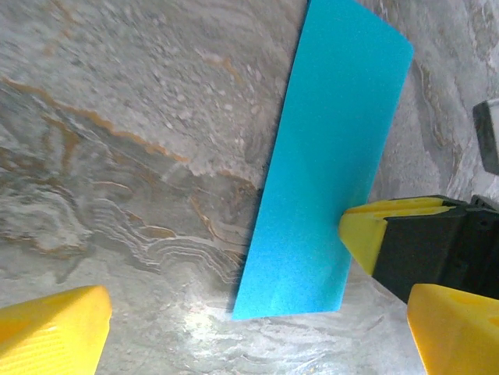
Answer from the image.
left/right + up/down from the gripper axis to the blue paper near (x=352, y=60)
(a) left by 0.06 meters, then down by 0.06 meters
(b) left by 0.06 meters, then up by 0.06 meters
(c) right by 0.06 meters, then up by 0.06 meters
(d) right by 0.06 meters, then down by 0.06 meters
c

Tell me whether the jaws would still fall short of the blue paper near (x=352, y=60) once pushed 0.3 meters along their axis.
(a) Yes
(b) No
b

